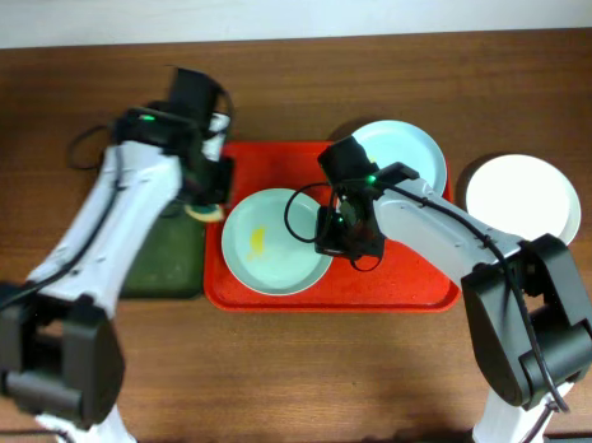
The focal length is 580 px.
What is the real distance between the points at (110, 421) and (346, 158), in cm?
40.9
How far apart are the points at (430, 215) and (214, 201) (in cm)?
28.9
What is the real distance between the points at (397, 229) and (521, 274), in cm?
15.0
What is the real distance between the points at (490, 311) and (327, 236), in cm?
37.5
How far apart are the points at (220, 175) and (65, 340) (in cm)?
35.8
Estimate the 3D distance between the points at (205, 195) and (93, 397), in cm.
34.0
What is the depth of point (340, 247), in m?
0.827
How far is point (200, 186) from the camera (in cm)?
71.6
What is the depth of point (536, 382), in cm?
48.0
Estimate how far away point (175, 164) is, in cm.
56.3
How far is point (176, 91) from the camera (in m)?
0.648
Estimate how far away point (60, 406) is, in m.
0.470
